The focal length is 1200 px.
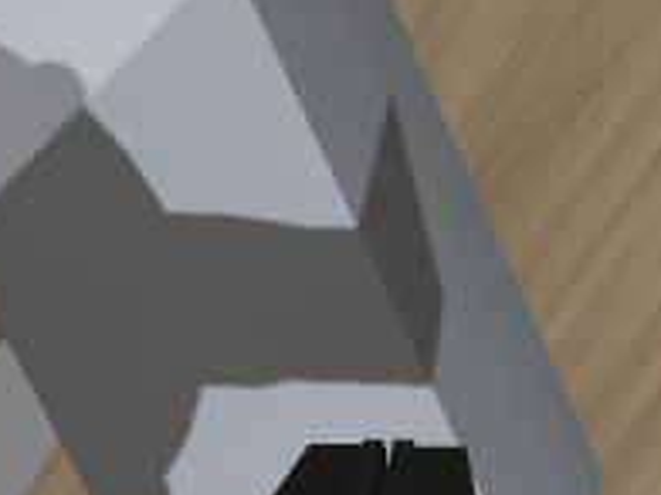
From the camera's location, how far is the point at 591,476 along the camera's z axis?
0.738 ft

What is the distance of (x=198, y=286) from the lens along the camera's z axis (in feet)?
0.562

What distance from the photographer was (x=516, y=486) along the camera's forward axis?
0.605 ft

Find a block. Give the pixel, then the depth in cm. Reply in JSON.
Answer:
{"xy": [222, 208], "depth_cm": 16.7}

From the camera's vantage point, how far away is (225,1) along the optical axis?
15.8 centimetres

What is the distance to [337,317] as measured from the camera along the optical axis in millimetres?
167

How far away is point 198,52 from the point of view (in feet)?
0.528
